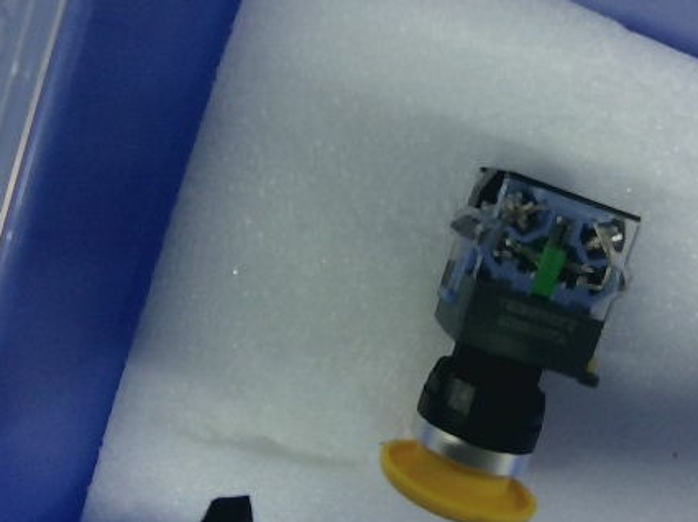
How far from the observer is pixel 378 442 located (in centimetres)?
20.1

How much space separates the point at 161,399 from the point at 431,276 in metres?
0.075

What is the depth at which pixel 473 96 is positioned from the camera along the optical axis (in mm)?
185

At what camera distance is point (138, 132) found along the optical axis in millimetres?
170

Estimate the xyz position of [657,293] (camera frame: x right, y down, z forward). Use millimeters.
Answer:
(81, 9, 194)

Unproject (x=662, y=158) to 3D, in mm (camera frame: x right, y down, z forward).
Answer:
(80, -26, 188)

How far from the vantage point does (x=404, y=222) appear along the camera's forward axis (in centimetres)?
19.0

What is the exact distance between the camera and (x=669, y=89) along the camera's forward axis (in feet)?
0.608

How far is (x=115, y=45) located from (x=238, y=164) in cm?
4.3

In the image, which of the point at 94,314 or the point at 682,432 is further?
the point at 682,432

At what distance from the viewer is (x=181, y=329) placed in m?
0.196

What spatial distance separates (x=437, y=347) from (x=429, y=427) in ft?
0.090

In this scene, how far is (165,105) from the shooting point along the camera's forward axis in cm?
17.4

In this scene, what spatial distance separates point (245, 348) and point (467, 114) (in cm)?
8.1

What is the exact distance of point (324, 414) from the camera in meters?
0.199

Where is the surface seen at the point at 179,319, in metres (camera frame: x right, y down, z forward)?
(-0.042, 0.014, 0.195)

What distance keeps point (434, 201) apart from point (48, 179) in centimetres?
8.7

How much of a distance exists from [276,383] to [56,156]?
0.078 m

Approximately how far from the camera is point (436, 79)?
18.4 centimetres
